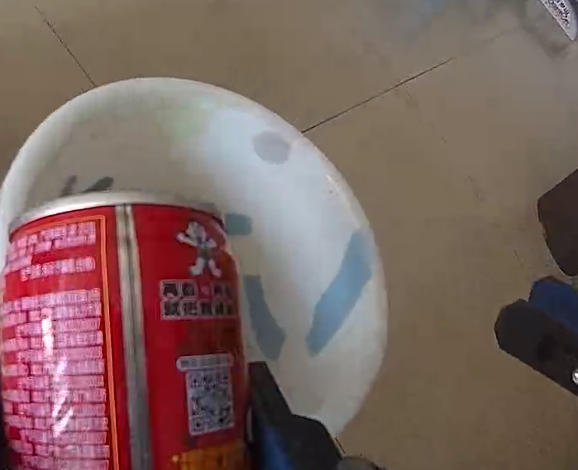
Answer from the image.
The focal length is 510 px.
I want to know how far the spot at 188,427 is from the camera. Give it in cm. A rough figure will do. ~8cm
How much more remote from the camera is the spot at 526,418 than the spot at 74,233 (cm)? A rough figure will do. ~74cm
What's the depth of the spot at 518,323 in this frame (cm)? A rough figure will do. ~17cm
